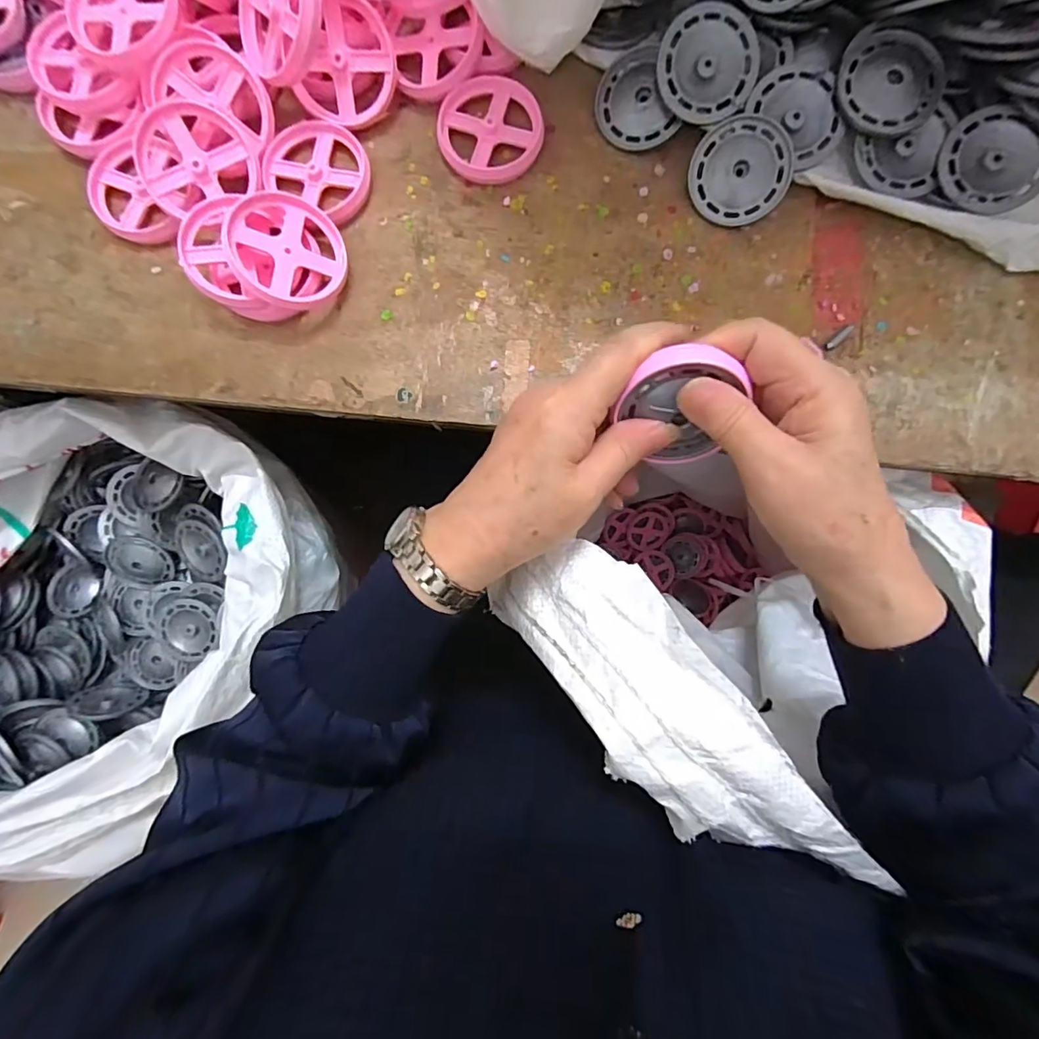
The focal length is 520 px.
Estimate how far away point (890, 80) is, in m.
0.290
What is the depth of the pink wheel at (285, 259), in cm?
30.1
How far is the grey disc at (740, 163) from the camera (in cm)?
31.0
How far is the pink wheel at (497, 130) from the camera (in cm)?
32.1
